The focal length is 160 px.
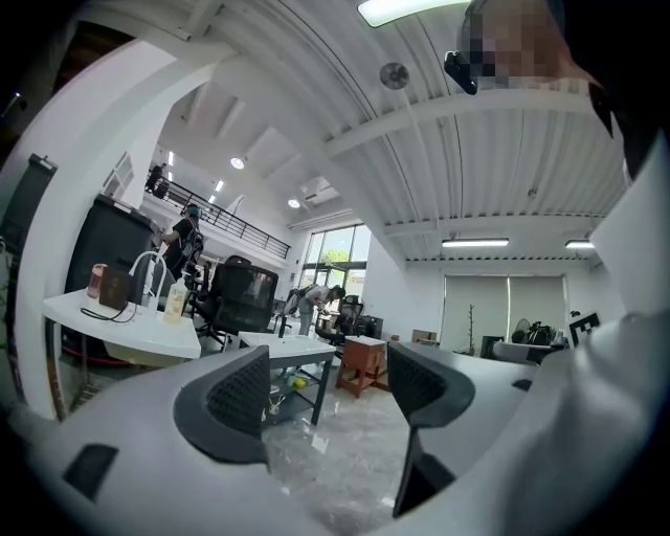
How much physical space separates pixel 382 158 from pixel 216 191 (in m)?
6.487

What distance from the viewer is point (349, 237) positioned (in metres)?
6.273

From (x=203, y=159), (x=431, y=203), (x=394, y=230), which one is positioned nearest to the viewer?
(x=431, y=203)

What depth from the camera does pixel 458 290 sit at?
11.104ft

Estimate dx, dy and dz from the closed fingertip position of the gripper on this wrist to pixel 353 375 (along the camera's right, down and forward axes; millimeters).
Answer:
(373, 1700, 2183)

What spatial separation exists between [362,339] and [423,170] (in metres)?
2.396

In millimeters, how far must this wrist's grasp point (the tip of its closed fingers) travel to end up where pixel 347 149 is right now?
1865

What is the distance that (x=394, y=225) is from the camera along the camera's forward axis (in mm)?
2797

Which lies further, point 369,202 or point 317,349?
point 369,202

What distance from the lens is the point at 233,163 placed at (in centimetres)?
435.8

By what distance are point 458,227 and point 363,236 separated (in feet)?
12.598

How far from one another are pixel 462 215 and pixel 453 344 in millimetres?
3038

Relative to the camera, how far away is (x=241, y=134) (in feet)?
13.367

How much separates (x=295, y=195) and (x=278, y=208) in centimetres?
117.3

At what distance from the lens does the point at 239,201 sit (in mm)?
5778

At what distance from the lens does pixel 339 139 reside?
1390 mm

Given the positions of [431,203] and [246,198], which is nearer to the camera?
[431,203]

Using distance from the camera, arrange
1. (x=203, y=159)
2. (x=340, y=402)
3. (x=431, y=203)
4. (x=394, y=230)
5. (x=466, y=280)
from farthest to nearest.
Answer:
(x=203, y=159), (x=466, y=280), (x=394, y=230), (x=431, y=203), (x=340, y=402)

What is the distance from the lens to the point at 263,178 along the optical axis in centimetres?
601.4

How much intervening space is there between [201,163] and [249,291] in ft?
21.554

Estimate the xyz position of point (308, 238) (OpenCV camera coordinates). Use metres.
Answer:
(-1.024, -1.434, 7.286)

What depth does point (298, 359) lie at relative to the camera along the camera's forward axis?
930mm

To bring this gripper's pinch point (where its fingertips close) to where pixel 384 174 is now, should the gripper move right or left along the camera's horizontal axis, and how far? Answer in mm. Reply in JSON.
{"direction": "right", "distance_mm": 696}

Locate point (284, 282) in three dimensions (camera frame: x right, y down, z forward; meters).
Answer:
(-2.138, 0.629, 7.187)

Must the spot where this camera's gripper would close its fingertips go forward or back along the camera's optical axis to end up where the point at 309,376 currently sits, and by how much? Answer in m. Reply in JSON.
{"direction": "forward", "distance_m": 1.134}

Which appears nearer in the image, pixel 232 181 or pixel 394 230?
pixel 394 230

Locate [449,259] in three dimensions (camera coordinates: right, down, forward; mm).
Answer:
(3130, -251, 3564)
